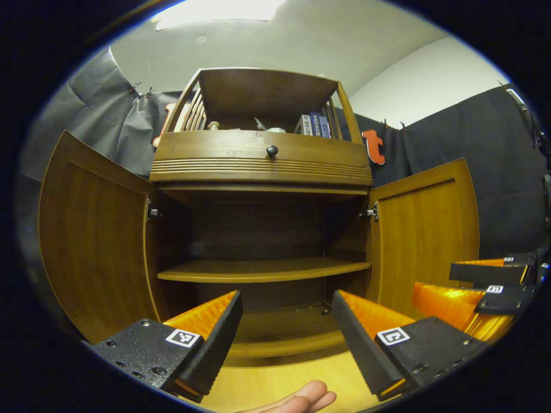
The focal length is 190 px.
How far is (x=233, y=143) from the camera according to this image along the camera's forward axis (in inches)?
15.28

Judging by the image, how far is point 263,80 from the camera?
560 mm

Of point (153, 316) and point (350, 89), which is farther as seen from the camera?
point (350, 89)

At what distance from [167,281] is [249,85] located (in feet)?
2.666

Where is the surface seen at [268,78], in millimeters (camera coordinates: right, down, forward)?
(-36, -564, 547)

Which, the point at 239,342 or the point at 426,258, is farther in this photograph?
the point at 239,342

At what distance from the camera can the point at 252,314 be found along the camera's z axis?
62.9 centimetres

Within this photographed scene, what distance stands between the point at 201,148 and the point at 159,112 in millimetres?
733

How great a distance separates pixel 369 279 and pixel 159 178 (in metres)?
0.579

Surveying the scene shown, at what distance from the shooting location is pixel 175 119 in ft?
1.360

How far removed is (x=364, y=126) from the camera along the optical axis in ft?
3.187

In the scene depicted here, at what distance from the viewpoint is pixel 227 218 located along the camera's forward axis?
687 mm

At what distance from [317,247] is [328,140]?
0.501 m

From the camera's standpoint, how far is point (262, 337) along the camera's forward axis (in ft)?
1.430

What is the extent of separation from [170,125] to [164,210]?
25.9 cm

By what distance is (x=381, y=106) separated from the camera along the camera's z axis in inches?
52.74

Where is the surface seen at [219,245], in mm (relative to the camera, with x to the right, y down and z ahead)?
(-219, 173, 678)

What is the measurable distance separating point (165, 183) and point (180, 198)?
13.5cm

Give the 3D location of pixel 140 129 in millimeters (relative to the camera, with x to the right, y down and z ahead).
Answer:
(-693, -449, 670)

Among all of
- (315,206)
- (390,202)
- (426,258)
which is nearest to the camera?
(426,258)

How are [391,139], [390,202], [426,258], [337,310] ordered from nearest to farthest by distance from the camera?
[337,310] → [426,258] → [390,202] → [391,139]
